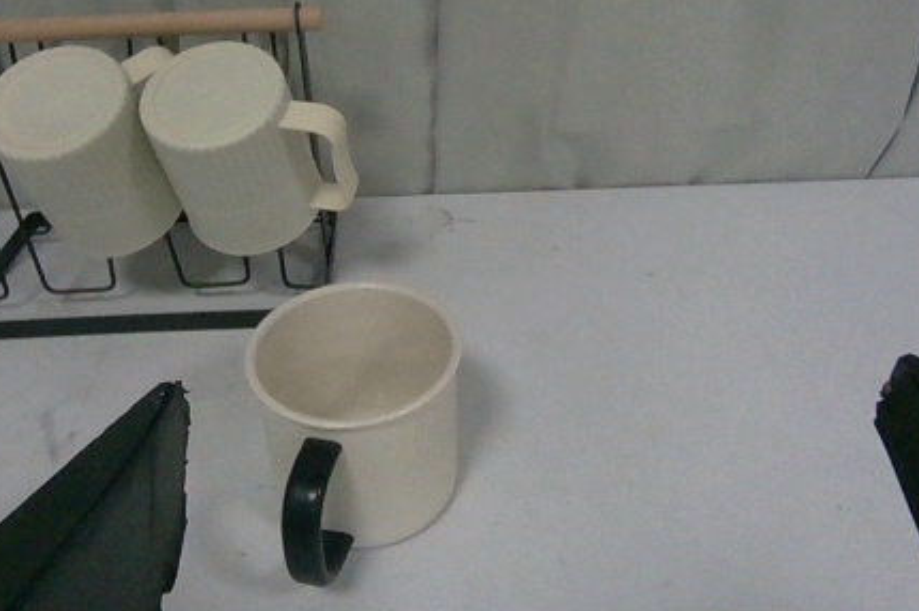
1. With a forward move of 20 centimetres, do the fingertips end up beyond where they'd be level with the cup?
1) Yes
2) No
2)
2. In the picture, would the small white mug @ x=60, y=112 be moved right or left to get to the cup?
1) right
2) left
1)
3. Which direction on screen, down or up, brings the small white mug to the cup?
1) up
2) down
2)
